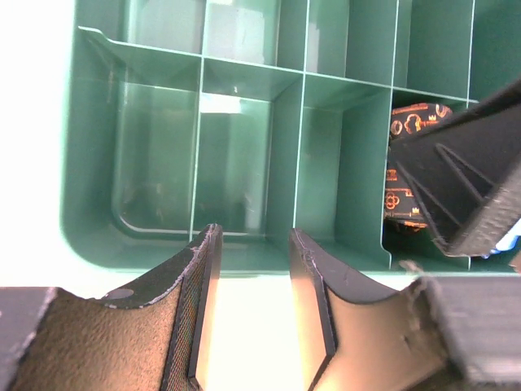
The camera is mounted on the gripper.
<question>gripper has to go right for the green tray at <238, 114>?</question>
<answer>Nope</answer>
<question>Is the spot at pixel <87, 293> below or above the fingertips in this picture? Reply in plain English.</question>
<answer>The spot at pixel <87, 293> appears below the fingertips in the picture.</answer>
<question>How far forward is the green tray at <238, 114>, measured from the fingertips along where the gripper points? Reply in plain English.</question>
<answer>Counting only the direction the gripper points, the green tray at <238, 114> is ahead of the jaw tips by 12.6 cm.</answer>
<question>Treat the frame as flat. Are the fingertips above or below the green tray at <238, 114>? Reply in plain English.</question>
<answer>The fingertips appear below the green tray at <238, 114> in the frame.</answer>
